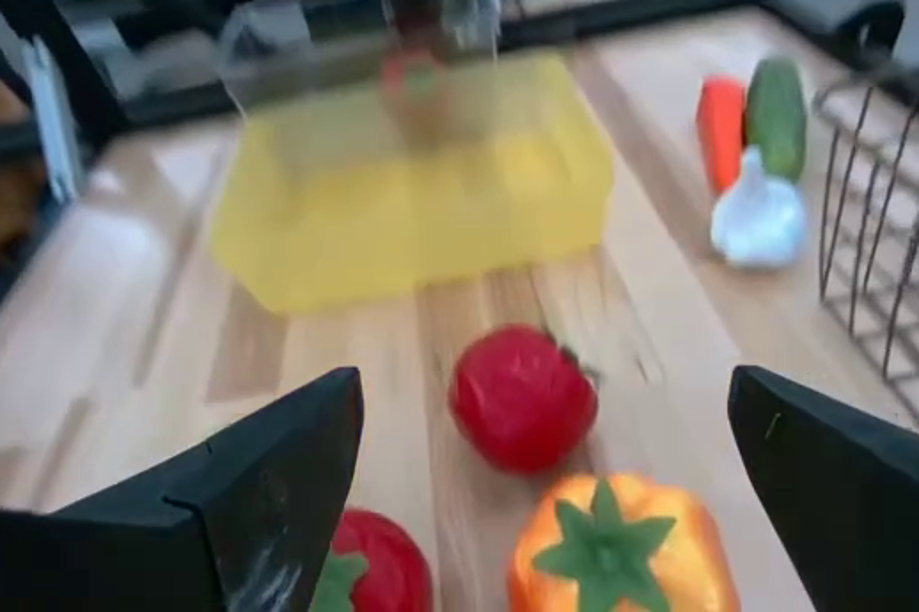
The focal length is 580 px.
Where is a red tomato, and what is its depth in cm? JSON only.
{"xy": [522, 400], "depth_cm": 24.3}
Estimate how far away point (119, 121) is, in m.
0.637
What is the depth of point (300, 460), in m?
0.080
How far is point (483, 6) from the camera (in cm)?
49.4
